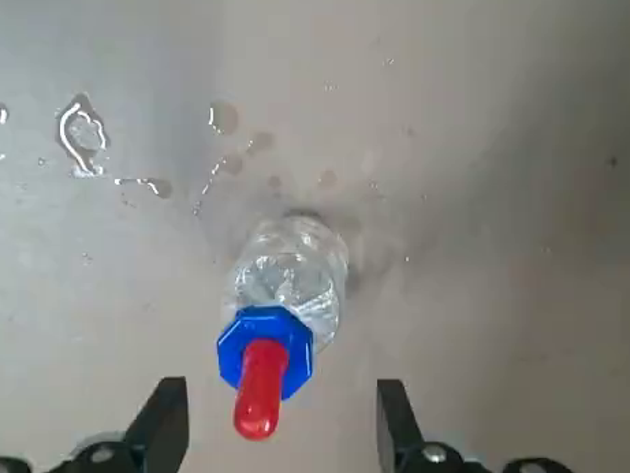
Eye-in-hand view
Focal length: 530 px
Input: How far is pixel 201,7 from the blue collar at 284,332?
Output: 17.4cm.
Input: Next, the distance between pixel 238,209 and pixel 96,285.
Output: 9.9cm.
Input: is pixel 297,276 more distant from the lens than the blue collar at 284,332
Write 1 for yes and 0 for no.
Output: 1
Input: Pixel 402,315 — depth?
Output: 30.0cm.
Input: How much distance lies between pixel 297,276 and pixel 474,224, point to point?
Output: 10.5cm.
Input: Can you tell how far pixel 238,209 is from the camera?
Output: 29.2cm.
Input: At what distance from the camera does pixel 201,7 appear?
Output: 26.4cm.
